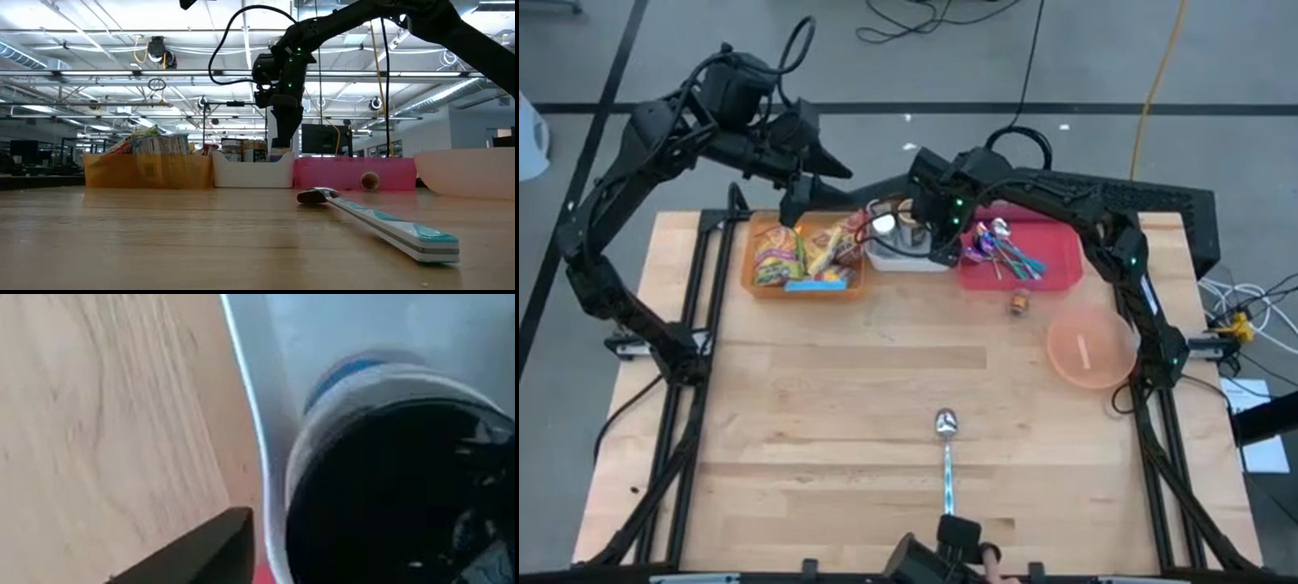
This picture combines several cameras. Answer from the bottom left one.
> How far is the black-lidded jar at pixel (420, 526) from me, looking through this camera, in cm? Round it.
It's roughly 9 cm from the lens.
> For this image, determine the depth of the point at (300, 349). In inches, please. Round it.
The depth is 8 in.
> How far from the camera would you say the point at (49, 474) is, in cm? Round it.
I'd say 22 cm.
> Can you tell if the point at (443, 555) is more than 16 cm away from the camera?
no
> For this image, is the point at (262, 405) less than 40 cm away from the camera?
yes
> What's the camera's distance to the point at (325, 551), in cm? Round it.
Its depth is about 9 cm.
